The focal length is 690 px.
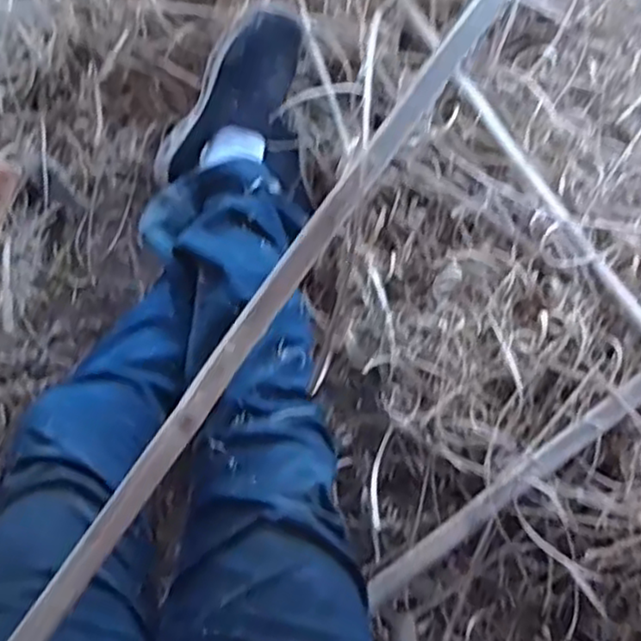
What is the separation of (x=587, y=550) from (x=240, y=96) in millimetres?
622

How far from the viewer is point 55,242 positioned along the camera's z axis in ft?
2.905

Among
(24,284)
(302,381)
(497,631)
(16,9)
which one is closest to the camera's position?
(302,381)

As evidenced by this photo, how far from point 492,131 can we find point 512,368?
28.6cm

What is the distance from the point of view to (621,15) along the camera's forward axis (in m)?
0.859

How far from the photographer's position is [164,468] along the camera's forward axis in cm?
50.4

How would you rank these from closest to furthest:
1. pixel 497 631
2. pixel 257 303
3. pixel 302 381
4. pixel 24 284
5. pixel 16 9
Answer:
pixel 257 303 < pixel 302 381 < pixel 497 631 < pixel 24 284 < pixel 16 9

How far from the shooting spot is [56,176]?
88.8cm

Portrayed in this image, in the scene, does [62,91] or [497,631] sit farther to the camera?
[62,91]

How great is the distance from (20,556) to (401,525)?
394 millimetres

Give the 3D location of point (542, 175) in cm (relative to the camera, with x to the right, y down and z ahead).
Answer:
(25.0, -16.6, 79.8)

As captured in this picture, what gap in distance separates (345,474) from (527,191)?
38.2 centimetres

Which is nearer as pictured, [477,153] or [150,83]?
[477,153]

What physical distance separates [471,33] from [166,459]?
414 millimetres

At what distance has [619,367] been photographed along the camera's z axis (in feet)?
2.367

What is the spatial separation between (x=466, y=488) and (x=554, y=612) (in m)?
0.144

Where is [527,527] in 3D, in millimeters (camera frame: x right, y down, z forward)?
(208, 209, 717)

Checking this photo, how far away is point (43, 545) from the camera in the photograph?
559mm

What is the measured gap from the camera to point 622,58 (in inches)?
33.28

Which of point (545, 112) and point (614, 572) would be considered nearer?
point (614, 572)

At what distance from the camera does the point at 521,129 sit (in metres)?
0.827

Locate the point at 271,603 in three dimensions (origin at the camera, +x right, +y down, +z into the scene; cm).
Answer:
(-3.9, 22.0, 54.0)

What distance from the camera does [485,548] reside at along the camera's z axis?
0.733 metres
